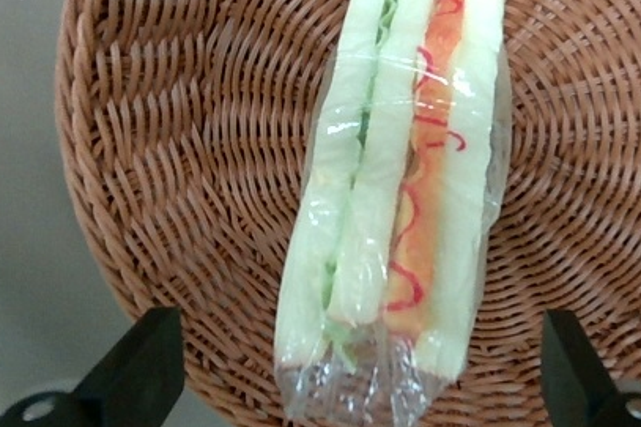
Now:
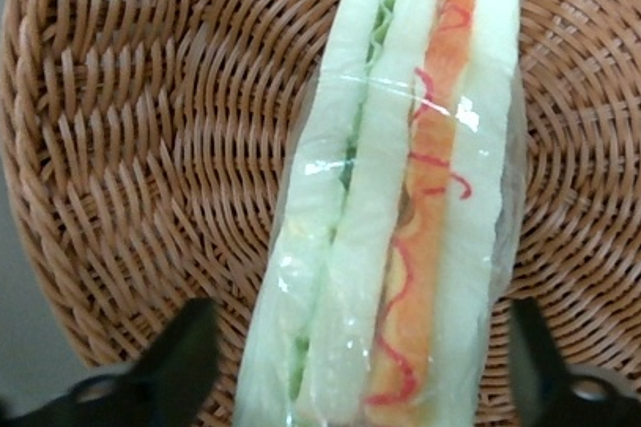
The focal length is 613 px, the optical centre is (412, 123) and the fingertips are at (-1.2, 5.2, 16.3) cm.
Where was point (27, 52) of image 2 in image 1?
[83, 44]
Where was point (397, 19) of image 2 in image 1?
[401, 7]
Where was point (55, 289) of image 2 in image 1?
[105, 252]
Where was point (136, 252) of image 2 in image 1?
[172, 222]
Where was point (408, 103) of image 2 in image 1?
[412, 75]
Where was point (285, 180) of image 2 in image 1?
[312, 140]
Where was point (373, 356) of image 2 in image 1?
[389, 274]
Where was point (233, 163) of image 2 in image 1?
[257, 142]
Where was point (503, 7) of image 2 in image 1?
out of view
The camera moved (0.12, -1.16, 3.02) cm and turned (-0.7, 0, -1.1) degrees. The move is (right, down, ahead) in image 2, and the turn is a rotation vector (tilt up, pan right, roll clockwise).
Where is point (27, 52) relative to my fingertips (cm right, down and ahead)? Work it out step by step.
In image 1: (83, 44)
Lens distortion: small
Without the rotation = (83, 44) rotated by (0.7, 0, 1.1) degrees = (84, 30)
Shift in x = 84 - 27 = 57 px
Pixels from centre = 84 - 412 = -328 px
Depth = (focal length · move right - pixels from centre · move ahead) / shift = (613 · 0.12 - (-328) · 3.02) / 57 = (73.56 - (-990.56)) / 57 = 1064.12 / 57 = 18.7 cm
Right of the camera = (x - centre x) · depth / focal length = (27 - 412) · 18.7 / 613 = -11.7 cm
Down from the camera = (y - centre y) · depth / focal length = (52 - 123) · 18.7 / 613 = -2.2 cm
From the fingertips = (right, down, depth) - fingertips = (-11.7, -2.2, 18.7) - (-1.2, 5.2, 16.3) = (-10.5, -7.4, 2.4) cm
Between the fingers? no
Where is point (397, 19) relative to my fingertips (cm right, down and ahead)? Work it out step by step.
In image 1: (401, 7)
Lens distortion: small
Without the rotation = (401, 7) rotated by (0.7, 0, 1.1) degrees = (403, -1)
Shift in y = -1 - 19 = -20 px
Pixels from centre = -1 - 123 = -124 px
Depth = (focal length · move down - pixels from centre · move ahead) / shift = (613 · (-1.16) - (-124) · 3.02) / (-20) = (-711.08 - (-374.48)) / (-20) = -336.6 / (-20) = 16.8 cm
Right of the camera = (x - centre x) · depth / focal length = (397 - 412) · 16.8 / 613 = -0.4 cm
Down from the camera = (y - centre y) · depth / focal length = (19 - 123) · 16.8 / 613 = -2.9 cm
From the fingertips = (right, down, depth) - fingertips = (-0.4, -2.9, 16.8) - (-1.2, 5.2, 16.3) = (0.8, -8.1, 0.5) cm
Between the fingers? no
